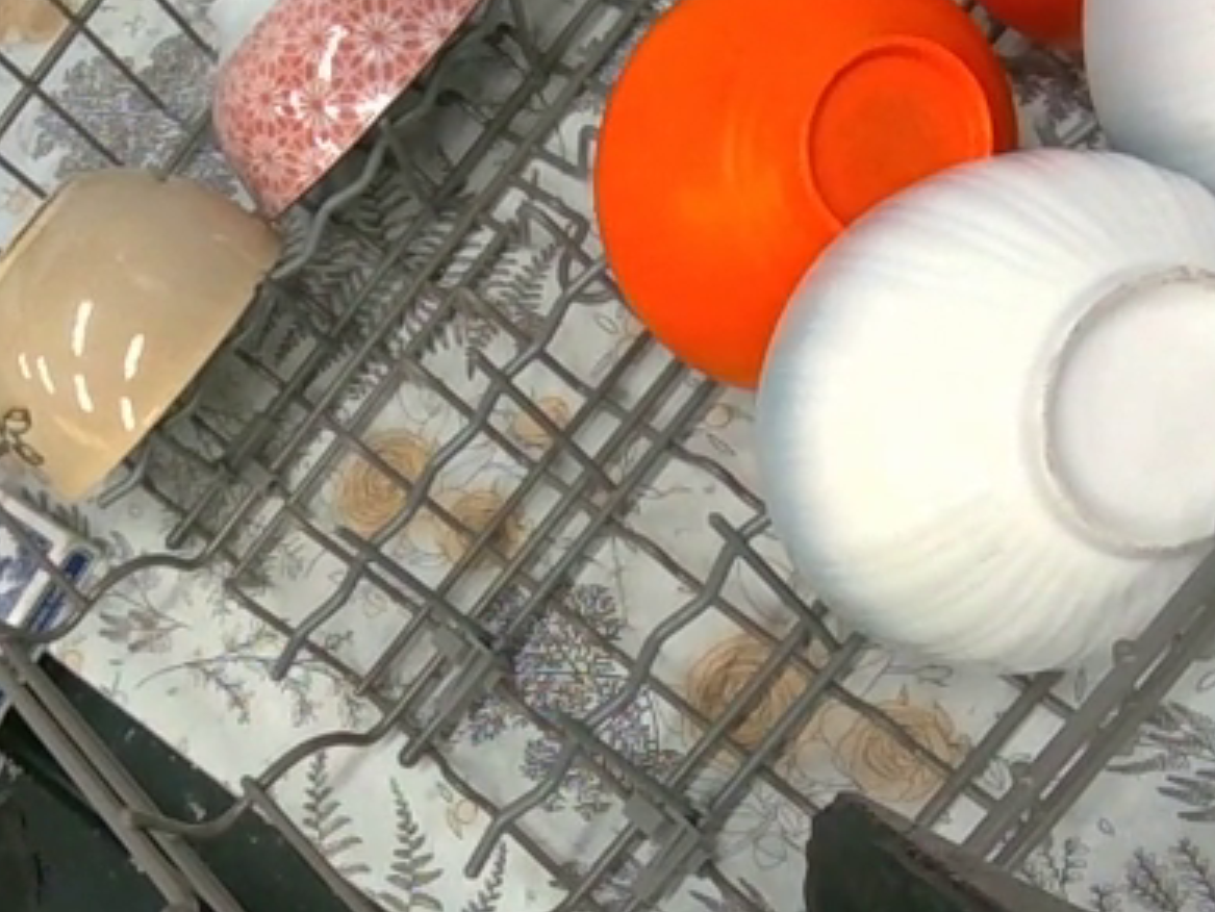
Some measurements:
**How long is the beige bowl at column 104, row 307 from one end to the other?
A) 356 millimeters B) 187 millimeters C) 98 millimeters**
C

**Checking: how far is the orange bowl at column 813, row 89 from my camera right now?
A) 173 millimeters B) 56 millimeters C) 304 millimeters D) 99 millimeters**
C

**I'm curious how wide the beige bowl at column 104, row 307 is.
A) 16 millimeters B) 68 millimeters C) 33 millimeters**
B

